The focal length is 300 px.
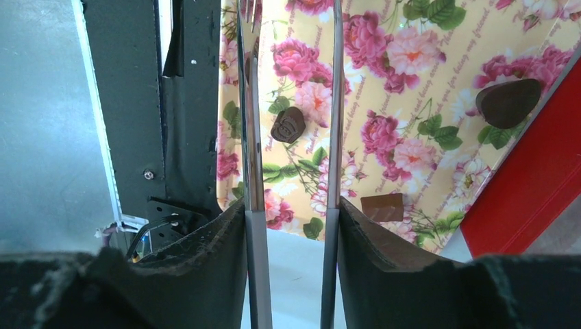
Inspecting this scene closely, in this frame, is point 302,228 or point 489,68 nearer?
point 489,68

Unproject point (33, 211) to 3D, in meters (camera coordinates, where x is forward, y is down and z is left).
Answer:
(0.365, 0.058, 0.324)

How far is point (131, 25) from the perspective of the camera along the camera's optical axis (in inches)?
8.61

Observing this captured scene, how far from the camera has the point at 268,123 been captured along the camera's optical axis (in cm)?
24.4

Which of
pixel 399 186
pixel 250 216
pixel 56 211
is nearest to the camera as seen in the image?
pixel 250 216

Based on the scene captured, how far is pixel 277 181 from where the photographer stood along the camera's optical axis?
275 millimetres

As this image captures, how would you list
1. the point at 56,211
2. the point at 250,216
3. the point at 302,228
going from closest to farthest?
the point at 250,216
the point at 302,228
the point at 56,211

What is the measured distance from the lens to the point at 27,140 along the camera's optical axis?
0.303 m

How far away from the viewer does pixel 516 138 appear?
21.8 centimetres

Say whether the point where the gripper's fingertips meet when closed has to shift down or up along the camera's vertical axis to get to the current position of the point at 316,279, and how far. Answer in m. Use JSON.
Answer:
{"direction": "down", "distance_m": 0.116}

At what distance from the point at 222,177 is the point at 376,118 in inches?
5.67

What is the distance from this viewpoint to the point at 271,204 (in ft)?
0.959

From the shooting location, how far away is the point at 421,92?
0.683ft

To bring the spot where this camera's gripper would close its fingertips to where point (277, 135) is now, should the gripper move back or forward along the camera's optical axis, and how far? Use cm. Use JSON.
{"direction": "forward", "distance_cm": 8.2}

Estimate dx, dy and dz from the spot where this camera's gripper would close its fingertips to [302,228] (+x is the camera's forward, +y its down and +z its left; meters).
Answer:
(0.140, 0.044, -0.010)

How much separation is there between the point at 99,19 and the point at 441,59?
0.249 meters

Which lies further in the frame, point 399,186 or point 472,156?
point 399,186

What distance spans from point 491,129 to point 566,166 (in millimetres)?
52

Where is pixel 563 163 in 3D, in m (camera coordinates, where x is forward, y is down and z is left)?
(0.175, -0.001, -0.163)

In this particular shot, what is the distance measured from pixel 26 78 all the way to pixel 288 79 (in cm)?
24.2

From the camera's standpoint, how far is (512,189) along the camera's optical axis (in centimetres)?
21.2

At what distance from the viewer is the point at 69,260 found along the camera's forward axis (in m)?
0.035

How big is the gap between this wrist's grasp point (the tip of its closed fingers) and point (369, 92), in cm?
11.1

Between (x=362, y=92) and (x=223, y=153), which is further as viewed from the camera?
(x=223, y=153)

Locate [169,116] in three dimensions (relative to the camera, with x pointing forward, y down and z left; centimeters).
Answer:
(25.9, -4.2, 10.9)

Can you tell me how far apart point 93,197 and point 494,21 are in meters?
0.401

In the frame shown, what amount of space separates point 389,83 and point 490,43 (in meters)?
0.065
